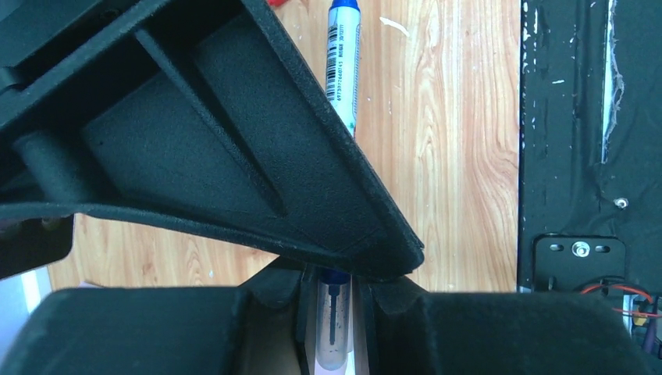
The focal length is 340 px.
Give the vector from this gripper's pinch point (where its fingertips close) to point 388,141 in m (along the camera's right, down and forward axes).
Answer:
(0.053, -0.068, 0.194)

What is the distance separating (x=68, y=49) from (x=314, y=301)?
0.291 ft

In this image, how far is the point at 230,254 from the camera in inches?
16.56

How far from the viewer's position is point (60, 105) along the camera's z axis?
0.231 ft

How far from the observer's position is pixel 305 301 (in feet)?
0.255

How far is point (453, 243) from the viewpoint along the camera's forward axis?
339mm

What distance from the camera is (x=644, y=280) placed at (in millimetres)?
289

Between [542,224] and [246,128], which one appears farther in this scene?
[542,224]

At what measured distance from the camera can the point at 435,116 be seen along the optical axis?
12.85 inches

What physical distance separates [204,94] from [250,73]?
0.012 m

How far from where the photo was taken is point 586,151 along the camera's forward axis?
0.292m

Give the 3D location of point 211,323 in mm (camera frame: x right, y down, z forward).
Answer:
(-12, 13, 33)

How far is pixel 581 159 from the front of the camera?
0.964 feet

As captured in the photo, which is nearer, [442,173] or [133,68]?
[133,68]

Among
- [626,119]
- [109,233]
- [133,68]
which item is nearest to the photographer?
[133,68]

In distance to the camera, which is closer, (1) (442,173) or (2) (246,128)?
(2) (246,128)

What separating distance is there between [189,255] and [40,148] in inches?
15.71

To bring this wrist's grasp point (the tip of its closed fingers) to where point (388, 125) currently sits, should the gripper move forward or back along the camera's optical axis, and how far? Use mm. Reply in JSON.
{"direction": "forward", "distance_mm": 192}

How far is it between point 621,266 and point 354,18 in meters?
0.326

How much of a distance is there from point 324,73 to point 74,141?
0.982ft

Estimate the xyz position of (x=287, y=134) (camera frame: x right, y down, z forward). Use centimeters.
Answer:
(-1.2, -1.3, 8.0)

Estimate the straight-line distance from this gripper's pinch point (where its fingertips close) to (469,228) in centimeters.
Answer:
22.6

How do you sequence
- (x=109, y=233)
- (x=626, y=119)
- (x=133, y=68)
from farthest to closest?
1. (x=109, y=233)
2. (x=626, y=119)
3. (x=133, y=68)

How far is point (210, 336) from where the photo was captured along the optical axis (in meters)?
0.032

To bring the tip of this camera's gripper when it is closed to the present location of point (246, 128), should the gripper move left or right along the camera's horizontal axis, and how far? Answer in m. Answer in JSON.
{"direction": "left", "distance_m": 0.021}

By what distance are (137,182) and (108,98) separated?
21 millimetres

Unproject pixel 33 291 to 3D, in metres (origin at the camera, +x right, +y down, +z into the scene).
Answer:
(-0.472, 0.157, 0.519)
